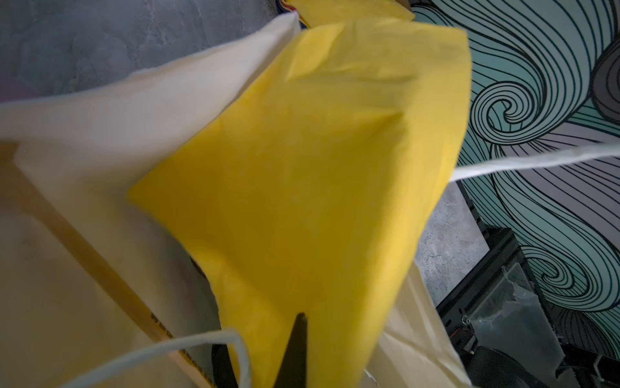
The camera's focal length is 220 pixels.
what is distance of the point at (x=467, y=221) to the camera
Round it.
About 45 centimetres from the camera.
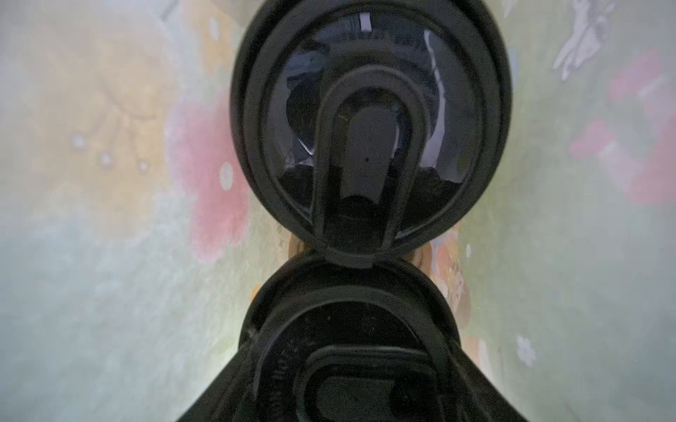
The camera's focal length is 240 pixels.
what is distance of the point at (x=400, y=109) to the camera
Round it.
About 6 centimetres from the camera.
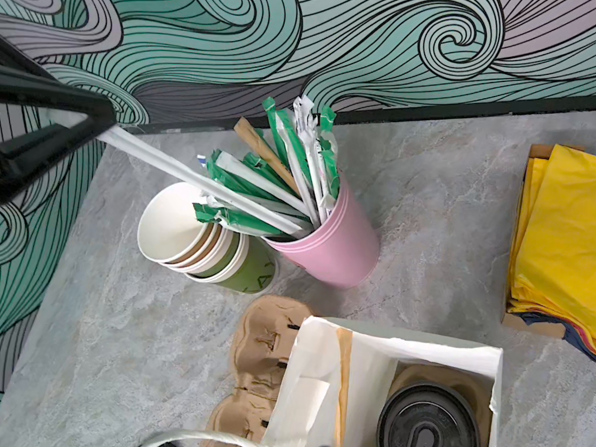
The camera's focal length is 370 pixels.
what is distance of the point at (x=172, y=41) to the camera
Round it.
About 65 centimetres from the camera.
